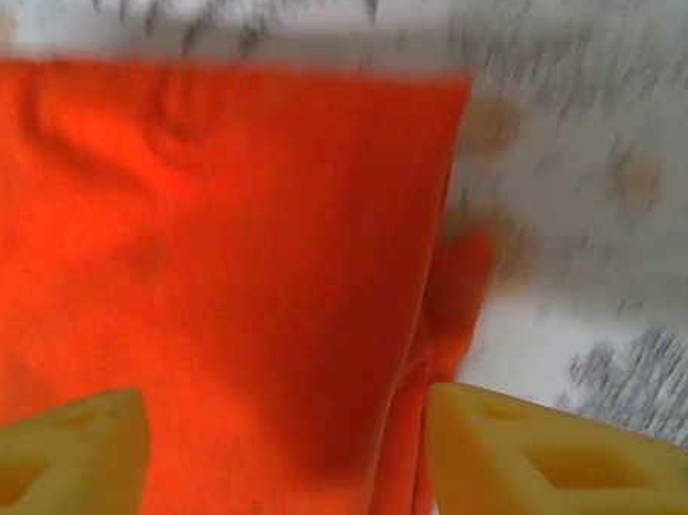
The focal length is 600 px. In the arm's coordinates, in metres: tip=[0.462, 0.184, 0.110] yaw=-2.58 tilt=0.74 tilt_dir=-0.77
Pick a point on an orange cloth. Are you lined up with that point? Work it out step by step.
Orange cloth: pixel (206, 239)
Going straight down, the gripper lands at: (329, 393)
Offset right in the image ≈ -0.030 m
Offset up in the image ≈ 0.038 m
Image right, in the arm's axes = (cos(yaw), sin(yaw)) = (cos(-2.58), sin(-2.58)) = (-0.846, -0.533)
Image up, in the arm's axes = (-sin(yaw), cos(yaw)) = (0.533, -0.846)
Move = offset right × image right + offset up × image up = -0.030 × (-0.846, -0.533) + 0.038 × (0.533, -0.846) = (0.046, -0.016) m
Goal = tip + move = (0.462, 0.184) + (0.046, -0.016) = (0.508, 0.168) m
Distance to move = √(0.046² + (-0.016)²) = 0.049 m
Lined up (within 0.02 m)? 0.049 ≥ 0.02, so no
